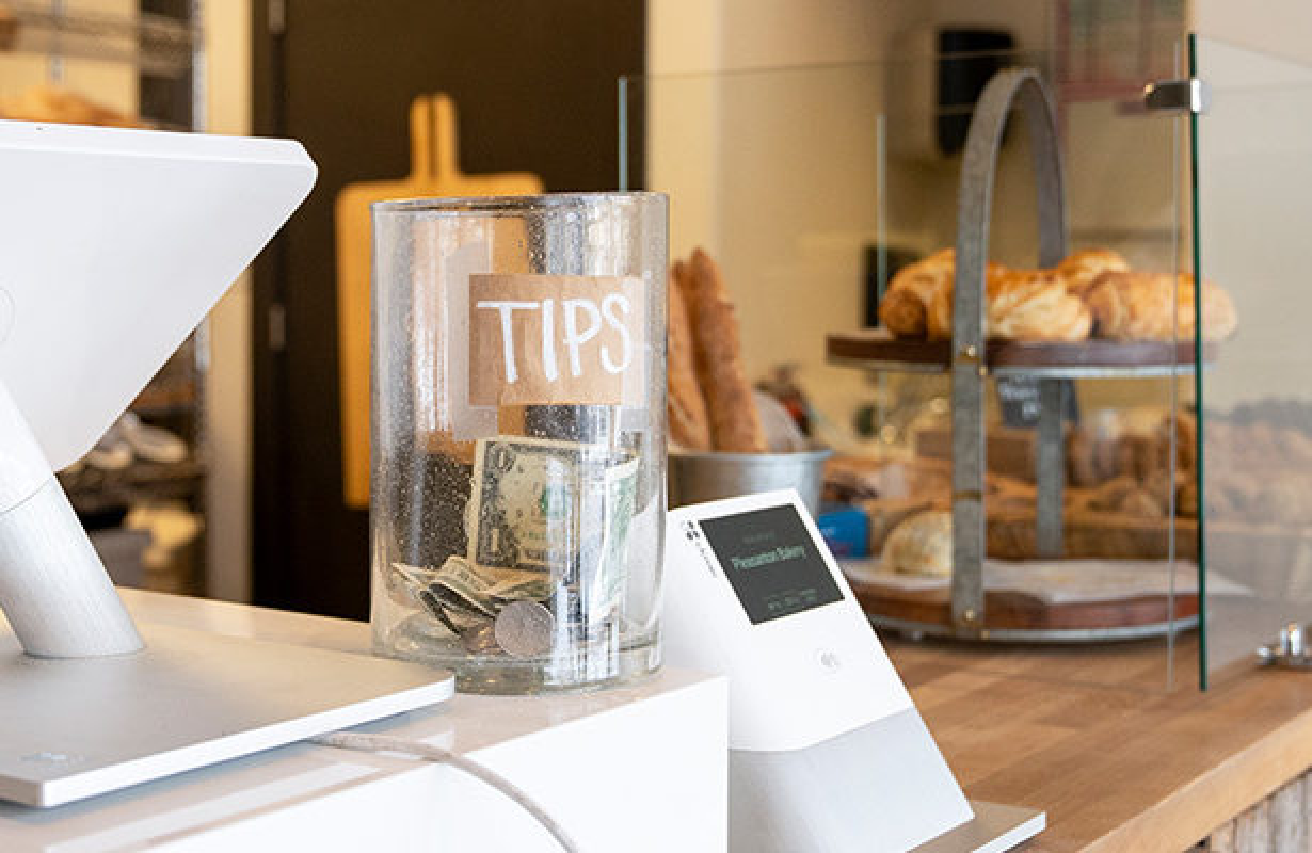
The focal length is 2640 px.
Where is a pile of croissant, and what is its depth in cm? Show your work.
Position in the image: (1059, 301)
Opposite edges: (884, 297), (1234, 306)
Span in the image = √((1234 − 884)² + (306 − 297)²) = 350 px
True span ≈ 30.0 cm
Depth = focal length × true span / span in the image = 2640 × 30.0 / 350 = 226.3 cm
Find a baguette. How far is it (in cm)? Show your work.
Position in the image: (722, 361)
Opposite edges: (696, 250), (741, 451)
Span in the image = √((741 − 696)² + (451 − 250)²) = 206 px
True span ≈ 17.8 cm
Depth = focal length × true span / span in the image = 2640 × 17.8 / 206 = 228.1 cm
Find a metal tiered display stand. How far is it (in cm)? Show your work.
Position in the image: (1016, 363)
Opposite edges: (995, 77), (1029, 640)
Span in the image = √((1029 − 995)² + (640 − 77)²) = 564 px
True span ≈ 48.9 cm
Depth = focal length × true span / span in the image = 2640 × 48.9 / 564 = 228.9 cm
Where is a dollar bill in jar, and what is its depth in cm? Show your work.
Position in the image: (555, 514)
Opposite edges: (476, 453), (624, 568)
Span in the image = √((624 − 476)² + (568 − 453)²) = 187 px
True span ≈ 10.9 cm
Depth = focal length × true span / span in the image = 2640 × 10.9 / 187 = 153.9 cm
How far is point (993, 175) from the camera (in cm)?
230.0
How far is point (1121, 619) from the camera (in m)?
2.27
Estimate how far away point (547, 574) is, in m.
1.54
